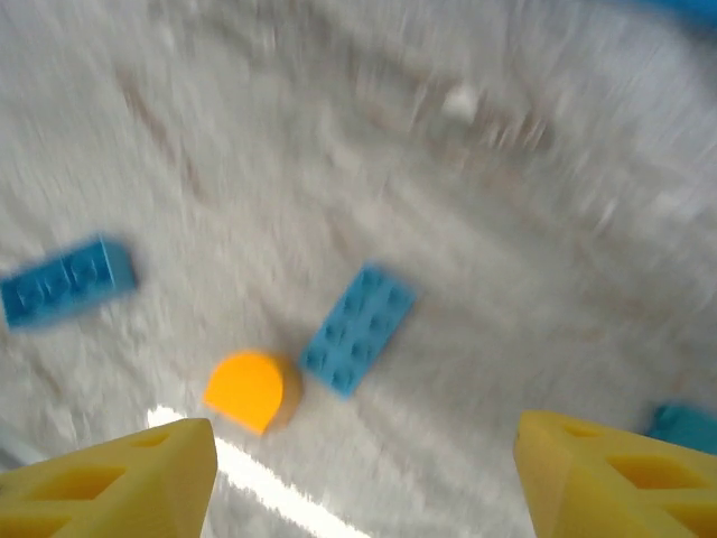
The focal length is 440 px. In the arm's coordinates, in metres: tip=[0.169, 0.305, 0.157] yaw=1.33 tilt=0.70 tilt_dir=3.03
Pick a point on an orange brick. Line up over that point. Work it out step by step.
Orange brick: pixel (252, 390)
Where the gripper would land: (393, 404)
Error right in the picture ≈ -0.059 m
Error up in the picture ≈ 0.008 m
Picture right, in the arm's axes = (cos(yaw), sin(yaw)) = (cos(1.33), sin(1.33)) = (0.238, 0.971)
Picture up, in the arm's axes = (-sin(yaw), cos(yaw)) = (-0.971, 0.238)
Move = error right × picture right + error up × picture up = -0.059 × (0.238, 0.971) + 0.008 × (-0.971, 0.238) = (-0.022, -0.055) m
Target = tip + move = (0.169, 0.305) + (-0.022, -0.055) = (0.147, 0.250) m
Length of the move = √((-0.022)² + (-0.055)²) = 0.059 m
Lined up before the move (within 0.02 m)? 0.059 ≥ 0.02, so no
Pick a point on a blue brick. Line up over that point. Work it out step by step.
Blue brick: pixel (359, 328)
Where the gripper would land: (393, 404)
Error right in the picture ≈ -0.015 m
Error up in the picture ≈ 0.037 m
Picture right, in the arm's axes = (cos(yaw), sin(yaw)) = (cos(1.33), sin(1.33)) = (0.238, 0.971)
Picture up, in the arm's axes = (-sin(yaw), cos(yaw)) = (-0.971, 0.238)
Move = error right × picture right + error up × picture up = -0.015 × (0.238, 0.971) + 0.037 × (-0.971, 0.238) = (-0.039, -0.006) m
Target = tip + move = (0.169, 0.305) + (-0.039, -0.006) = (0.130, 0.299) m
Length of the move = √((-0.039)² + (-0.006)²) = 0.039 m
Lined up before the move (within 0.02 m)? 0.039 ≥ 0.02, so no
